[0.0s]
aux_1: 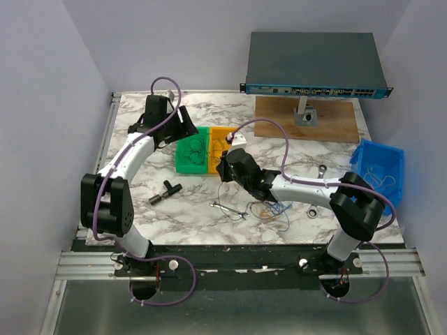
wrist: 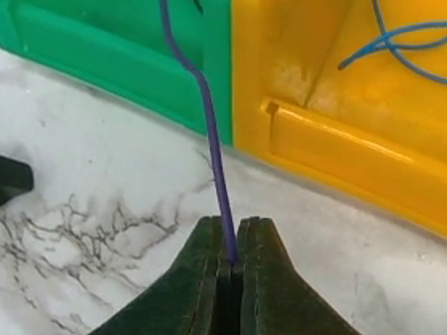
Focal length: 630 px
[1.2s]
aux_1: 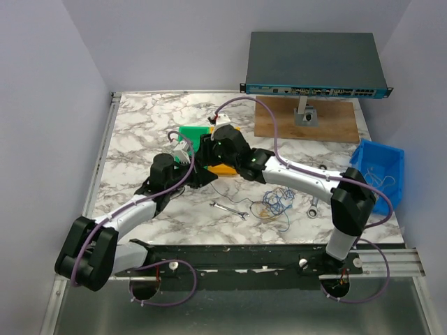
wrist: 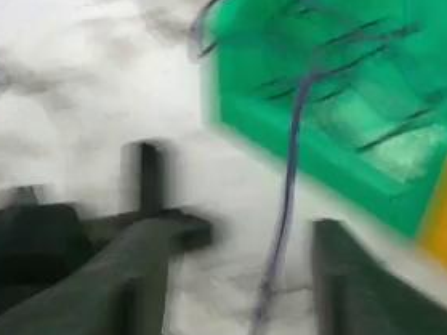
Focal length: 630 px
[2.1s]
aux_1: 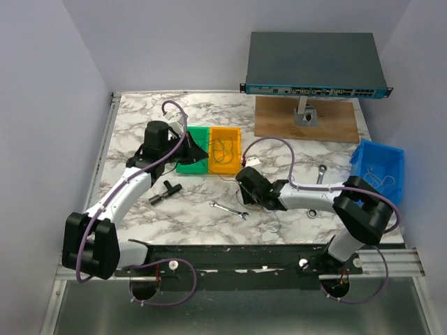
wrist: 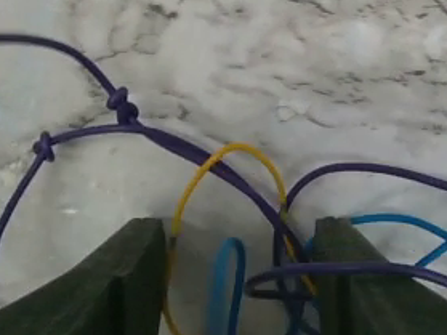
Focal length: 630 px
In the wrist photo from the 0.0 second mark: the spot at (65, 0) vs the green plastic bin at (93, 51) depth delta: 4 centimeters.
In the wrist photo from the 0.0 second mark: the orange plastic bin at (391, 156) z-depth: 20 centimeters.
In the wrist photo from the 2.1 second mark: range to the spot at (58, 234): 16 centimeters.
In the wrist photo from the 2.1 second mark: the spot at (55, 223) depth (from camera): 16 centimeters.
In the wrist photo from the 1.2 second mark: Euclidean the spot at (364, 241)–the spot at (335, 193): 4 centimeters.
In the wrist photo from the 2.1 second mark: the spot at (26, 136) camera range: 15 centimeters.
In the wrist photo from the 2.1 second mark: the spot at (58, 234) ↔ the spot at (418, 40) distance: 10 centimeters.
